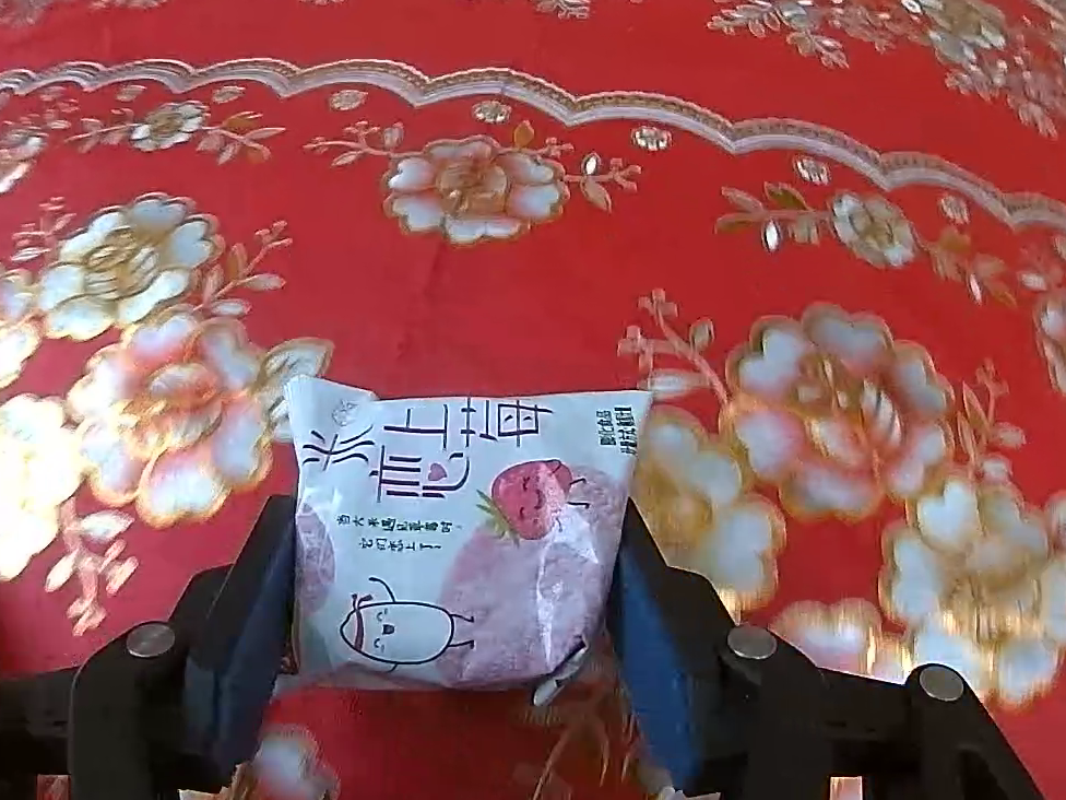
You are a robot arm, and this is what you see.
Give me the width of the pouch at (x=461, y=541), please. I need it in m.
0.051 metres

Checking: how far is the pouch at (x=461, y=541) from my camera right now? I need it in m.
0.103 metres

